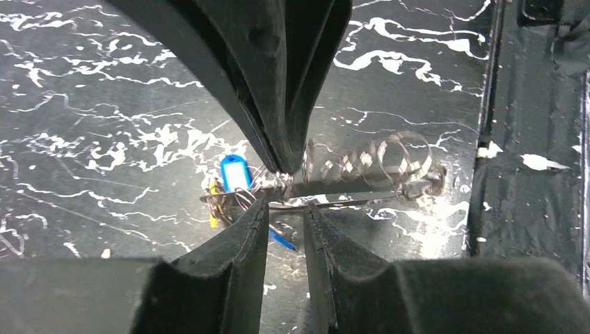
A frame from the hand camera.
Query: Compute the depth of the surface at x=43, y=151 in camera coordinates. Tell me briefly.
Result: I'd say 31.9 centimeters.
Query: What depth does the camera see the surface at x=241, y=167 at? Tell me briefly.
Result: It's 25.6 centimeters away.
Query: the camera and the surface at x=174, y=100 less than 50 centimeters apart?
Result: Yes.
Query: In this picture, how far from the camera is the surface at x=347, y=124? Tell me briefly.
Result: Roughly 26.4 centimeters from the viewpoint.
